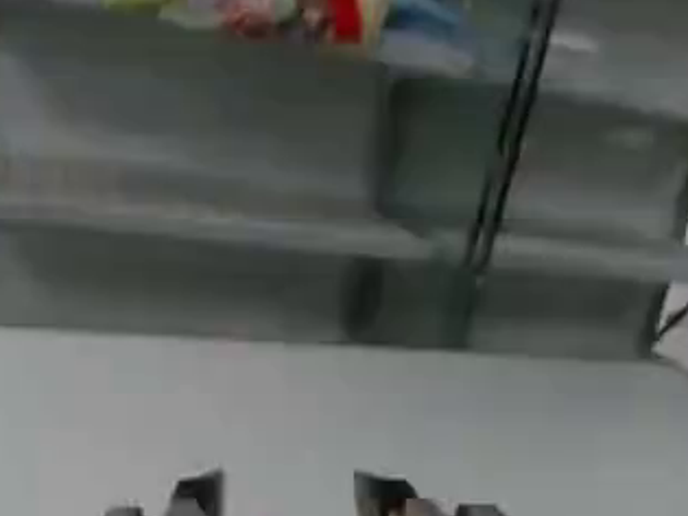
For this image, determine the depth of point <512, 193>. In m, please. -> It's 1.570 m away.
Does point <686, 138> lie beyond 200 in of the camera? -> No.
